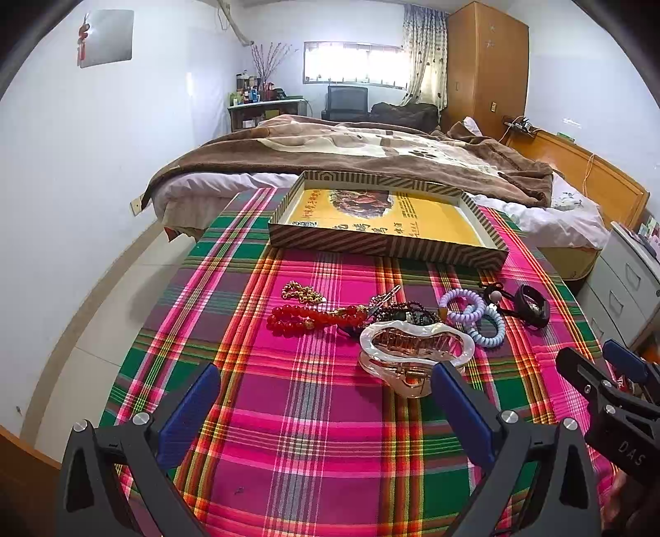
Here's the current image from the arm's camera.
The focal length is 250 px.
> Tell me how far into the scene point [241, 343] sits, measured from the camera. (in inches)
Close to 8 inches.
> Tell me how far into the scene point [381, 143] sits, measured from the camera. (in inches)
Close to 43 inches.
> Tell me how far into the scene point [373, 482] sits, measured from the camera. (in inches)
Close to 5 inches.
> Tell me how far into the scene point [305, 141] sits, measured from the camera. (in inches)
Close to 35 inches.
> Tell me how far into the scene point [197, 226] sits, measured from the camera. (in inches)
Close to 27 inches.
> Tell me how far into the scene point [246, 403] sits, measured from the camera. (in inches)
Close to 7 inches.
